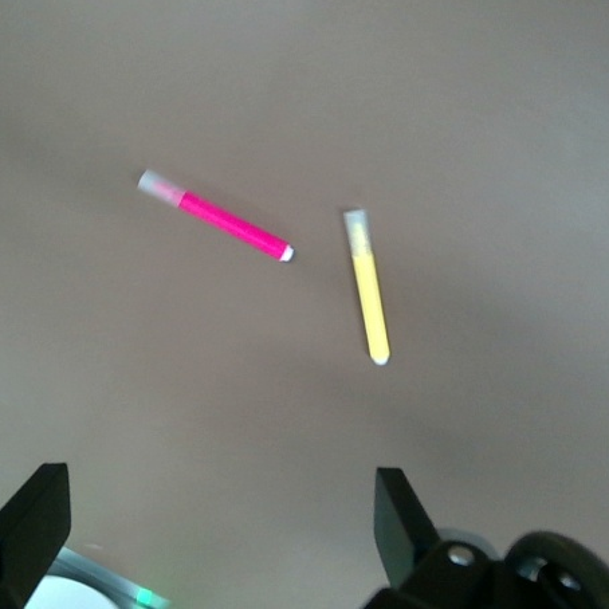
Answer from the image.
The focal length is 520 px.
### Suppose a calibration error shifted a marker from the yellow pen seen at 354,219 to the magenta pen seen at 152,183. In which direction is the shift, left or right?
left

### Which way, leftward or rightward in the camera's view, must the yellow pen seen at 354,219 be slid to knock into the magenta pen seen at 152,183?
leftward

